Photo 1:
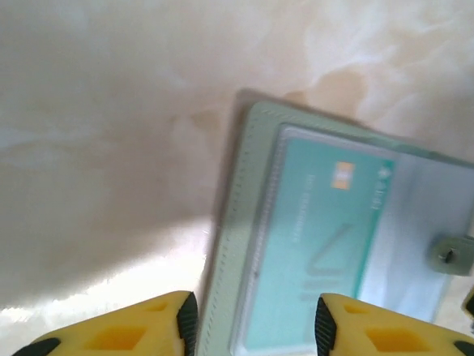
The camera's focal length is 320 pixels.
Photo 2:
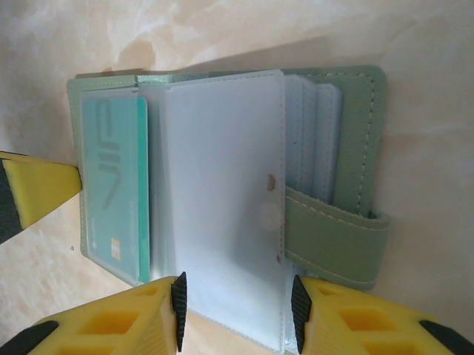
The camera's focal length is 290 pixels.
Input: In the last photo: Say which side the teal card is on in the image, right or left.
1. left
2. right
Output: 1
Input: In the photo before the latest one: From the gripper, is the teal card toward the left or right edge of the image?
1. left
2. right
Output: 2
